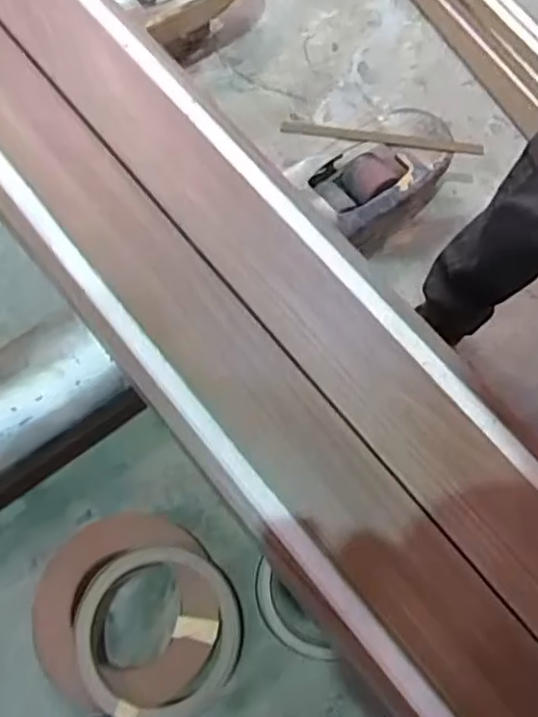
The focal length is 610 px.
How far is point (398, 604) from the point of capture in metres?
0.486

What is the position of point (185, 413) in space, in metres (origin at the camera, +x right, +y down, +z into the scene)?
(-0.075, 0.049, 0.551)

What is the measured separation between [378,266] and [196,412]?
56.2 centimetres

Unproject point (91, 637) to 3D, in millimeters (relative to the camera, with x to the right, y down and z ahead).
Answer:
(-220, 347, 764)

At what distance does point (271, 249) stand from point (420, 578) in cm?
33.4

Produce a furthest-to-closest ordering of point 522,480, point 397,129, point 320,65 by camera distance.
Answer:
1. point 320,65
2. point 397,129
3. point 522,480

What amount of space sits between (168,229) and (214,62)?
74.4cm

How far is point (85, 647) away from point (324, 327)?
1.633 ft

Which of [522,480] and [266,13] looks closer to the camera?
[522,480]

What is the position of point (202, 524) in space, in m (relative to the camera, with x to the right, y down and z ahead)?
(-0.092, 0.230, 0.846)

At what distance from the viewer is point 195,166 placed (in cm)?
64.7

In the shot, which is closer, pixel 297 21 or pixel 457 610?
pixel 457 610

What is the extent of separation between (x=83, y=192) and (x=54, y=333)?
0.940ft

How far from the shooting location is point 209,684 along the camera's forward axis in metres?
0.757

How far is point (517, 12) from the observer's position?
4.115 ft

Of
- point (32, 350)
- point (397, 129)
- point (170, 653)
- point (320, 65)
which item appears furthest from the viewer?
point (320, 65)

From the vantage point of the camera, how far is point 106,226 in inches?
24.15

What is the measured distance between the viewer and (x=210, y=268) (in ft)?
1.994

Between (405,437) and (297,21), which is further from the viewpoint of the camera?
(297,21)

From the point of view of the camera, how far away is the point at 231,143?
0.677 metres

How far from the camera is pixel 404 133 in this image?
101.0 cm

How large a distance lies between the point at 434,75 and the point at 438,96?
0.055 meters

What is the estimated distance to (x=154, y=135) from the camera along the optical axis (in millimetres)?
666
